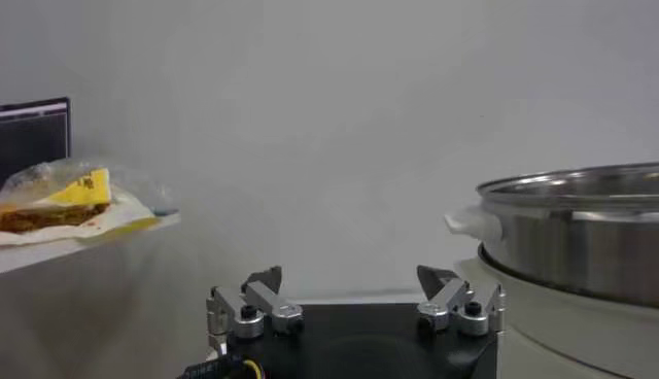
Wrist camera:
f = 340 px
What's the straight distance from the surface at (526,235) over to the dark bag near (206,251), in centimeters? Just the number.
can't see any dark bag
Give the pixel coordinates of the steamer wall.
(587,232)
